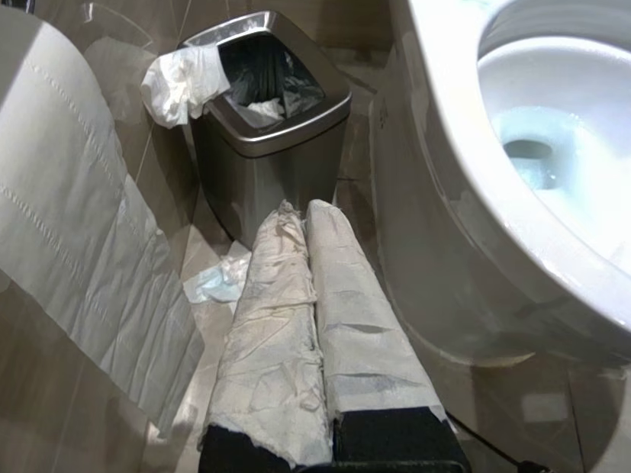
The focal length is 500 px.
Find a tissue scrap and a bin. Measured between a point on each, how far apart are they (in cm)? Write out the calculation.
Tissue scrap: pixel (185, 79), depth ≈ 64.7 cm
Bin: pixel (266, 158), depth ≈ 64.3 cm
Difference across the image ≈ 14.9 cm
Depth difference = 64.7 - 64.3 = 0.4 cm
Total distance = sqrt(difference across the image^2 + depth difference^2) = sqrt(14.9^2 + 0.4^2) = 14.9 cm
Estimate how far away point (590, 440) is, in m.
0.691
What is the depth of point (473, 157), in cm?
42.5
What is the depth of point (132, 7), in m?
0.536
